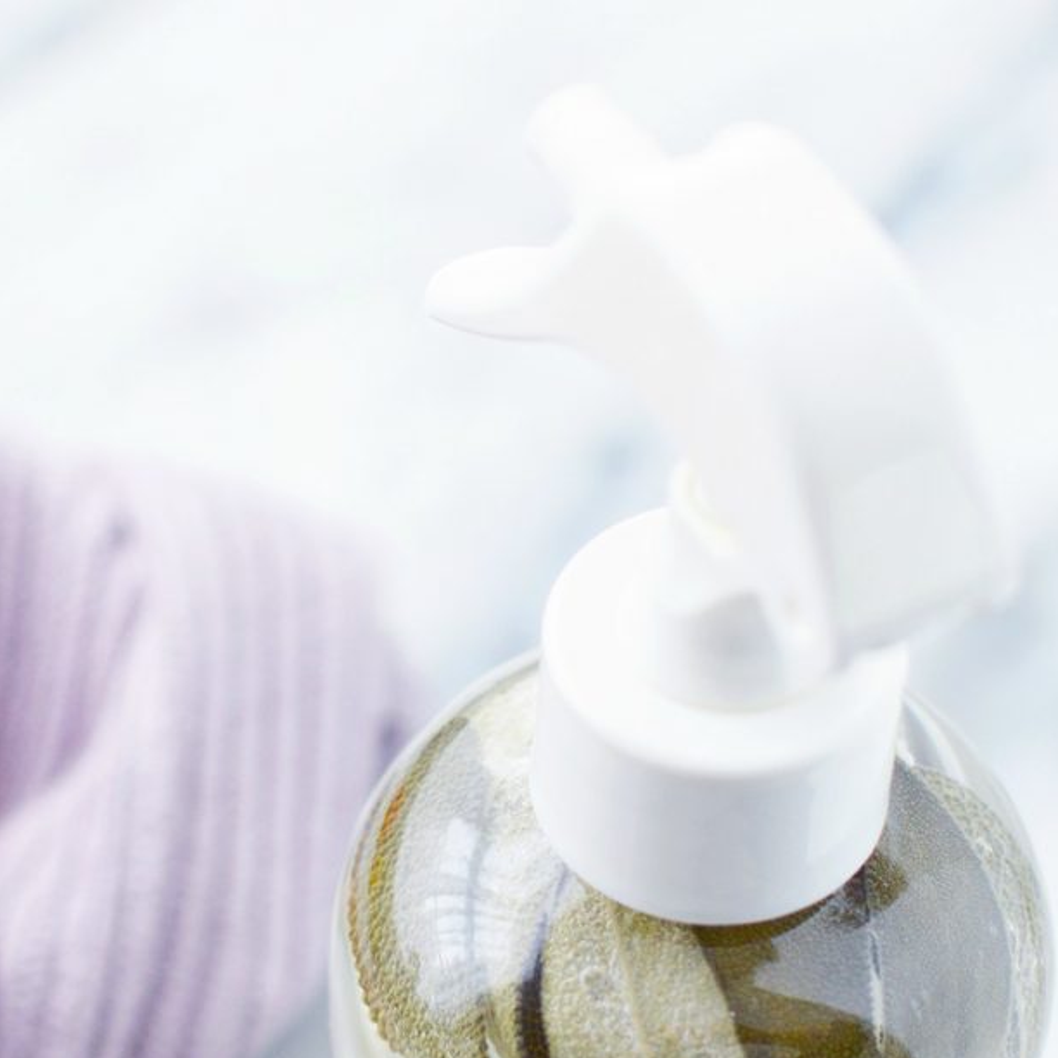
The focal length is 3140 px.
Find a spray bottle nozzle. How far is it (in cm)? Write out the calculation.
Position in the image: (756, 512)
Opposite edges: (720, 137), (756, 915)
Span in pixels = sqrt((756 - 720)^2 + (915 - 137)^2) = 779 px
True span ≈ 7.3 cm
Depth = focal length * true span / span in pixels = 3140 * 7.3 / 779 = 29.4 cm
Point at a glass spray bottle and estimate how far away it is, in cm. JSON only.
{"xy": [692, 981], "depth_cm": 34.8}
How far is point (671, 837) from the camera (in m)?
0.33
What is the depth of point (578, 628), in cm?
33.1
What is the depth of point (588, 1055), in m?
0.35
